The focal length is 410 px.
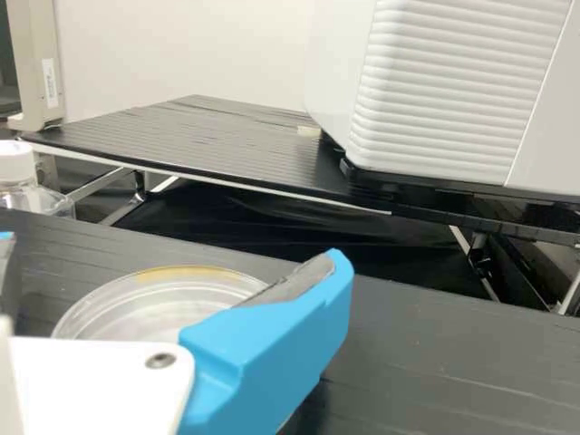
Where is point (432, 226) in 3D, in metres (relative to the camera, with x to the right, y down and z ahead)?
(0.285, 0.018, 0.817)

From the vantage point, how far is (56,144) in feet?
1.42

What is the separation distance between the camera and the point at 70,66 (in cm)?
106.2

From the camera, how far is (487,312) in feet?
0.75

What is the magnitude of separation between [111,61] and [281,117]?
520mm

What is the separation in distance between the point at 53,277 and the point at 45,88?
1.092 feet

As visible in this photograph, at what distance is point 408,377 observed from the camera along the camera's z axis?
174 millimetres

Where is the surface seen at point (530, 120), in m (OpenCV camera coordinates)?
(0.183, -0.073, 0.312)

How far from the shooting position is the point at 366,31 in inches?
12.97

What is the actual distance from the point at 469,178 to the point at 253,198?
55.1 cm

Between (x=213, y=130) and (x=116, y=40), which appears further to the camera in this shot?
(x=116, y=40)

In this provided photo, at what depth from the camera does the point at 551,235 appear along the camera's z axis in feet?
1.25

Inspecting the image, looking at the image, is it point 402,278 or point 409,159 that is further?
point 402,278

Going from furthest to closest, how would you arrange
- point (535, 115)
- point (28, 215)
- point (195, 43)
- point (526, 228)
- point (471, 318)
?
point (195, 43) → point (526, 228) → point (535, 115) → point (28, 215) → point (471, 318)

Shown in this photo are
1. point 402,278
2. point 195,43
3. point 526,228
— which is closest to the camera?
point 526,228

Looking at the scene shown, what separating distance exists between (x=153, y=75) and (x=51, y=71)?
0.62 m

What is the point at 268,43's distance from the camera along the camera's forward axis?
3.194 ft

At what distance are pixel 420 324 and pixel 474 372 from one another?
34mm

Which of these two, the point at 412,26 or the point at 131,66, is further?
the point at 131,66

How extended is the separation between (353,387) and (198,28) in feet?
3.28

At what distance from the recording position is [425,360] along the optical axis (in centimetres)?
18.5

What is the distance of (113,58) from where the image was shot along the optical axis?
1.04 metres

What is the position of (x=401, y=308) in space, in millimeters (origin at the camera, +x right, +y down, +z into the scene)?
(61, 49, 221)
